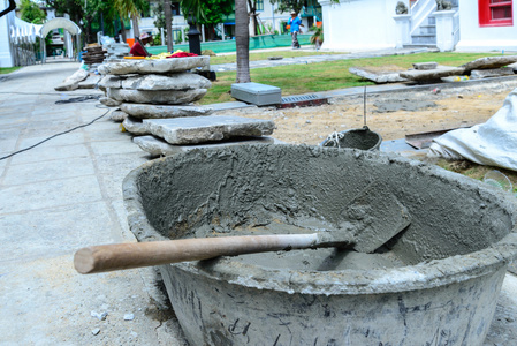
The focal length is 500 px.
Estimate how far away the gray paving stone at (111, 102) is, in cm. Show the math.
Opposite edges: (99, 99), (119, 105)
True size ≈ 36.4 cm
Apparent size = √((119 − 99)² + (105 − 99)²) = 21 px
Distance = focal length × true size ÷ apparent size = 500 × 36.4 ÷ 21 = 866.7 cm
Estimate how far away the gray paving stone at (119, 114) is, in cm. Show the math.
Opposite edges: (112, 111), (123, 120)
True size ≈ 24.9 cm
Apparent size = √((123 − 112)² + (120 − 111)²) = 14 px
Distance = focal length × true size ÷ apparent size = 500 × 24.9 ÷ 14 = 889.3 cm
